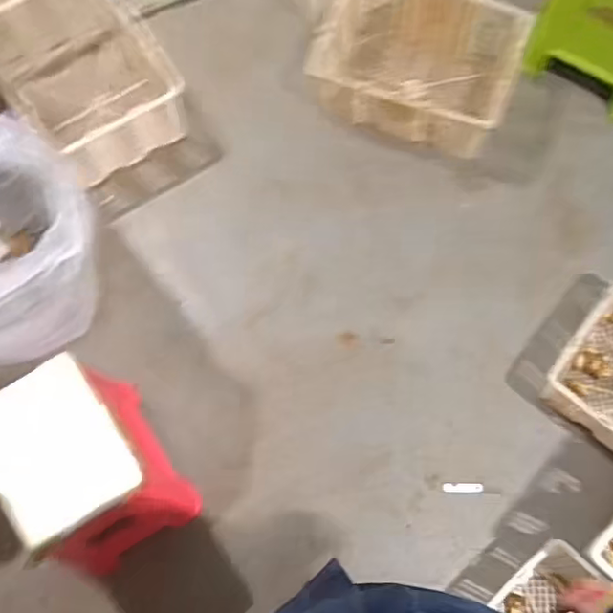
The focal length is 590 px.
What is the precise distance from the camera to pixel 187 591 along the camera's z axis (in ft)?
4.02

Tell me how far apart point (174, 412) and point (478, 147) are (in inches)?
37.36

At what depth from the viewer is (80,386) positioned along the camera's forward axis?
3.453ft

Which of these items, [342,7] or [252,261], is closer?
[252,261]

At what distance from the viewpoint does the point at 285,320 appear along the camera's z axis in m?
1.43

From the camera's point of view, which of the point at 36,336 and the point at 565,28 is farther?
the point at 565,28

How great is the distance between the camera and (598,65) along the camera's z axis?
151.6 centimetres

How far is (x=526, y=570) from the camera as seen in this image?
3.384ft

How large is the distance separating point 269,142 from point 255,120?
0.07m

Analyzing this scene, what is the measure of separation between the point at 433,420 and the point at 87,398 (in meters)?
0.72

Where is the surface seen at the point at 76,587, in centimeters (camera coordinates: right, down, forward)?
(-48.5, 59.4, 116.3)

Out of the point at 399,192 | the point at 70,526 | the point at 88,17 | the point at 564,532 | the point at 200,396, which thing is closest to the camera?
the point at 70,526

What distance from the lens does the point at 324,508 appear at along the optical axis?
1.24m

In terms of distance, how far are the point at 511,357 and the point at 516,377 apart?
57 millimetres

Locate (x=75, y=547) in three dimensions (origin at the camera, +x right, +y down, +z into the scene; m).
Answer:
(-0.441, 0.463, 1.068)

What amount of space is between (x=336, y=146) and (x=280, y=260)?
33.2cm

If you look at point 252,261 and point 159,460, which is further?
point 252,261

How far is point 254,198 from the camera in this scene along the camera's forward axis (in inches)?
60.69

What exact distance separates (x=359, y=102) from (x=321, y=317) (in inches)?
21.71

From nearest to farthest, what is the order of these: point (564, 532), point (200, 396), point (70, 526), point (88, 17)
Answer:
point (70, 526), point (564, 532), point (200, 396), point (88, 17)

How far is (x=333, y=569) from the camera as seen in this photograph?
56.7 cm

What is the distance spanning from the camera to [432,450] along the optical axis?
4.151 feet

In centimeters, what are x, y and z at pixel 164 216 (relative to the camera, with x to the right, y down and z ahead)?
(-34.0, -19.6, 151.4)
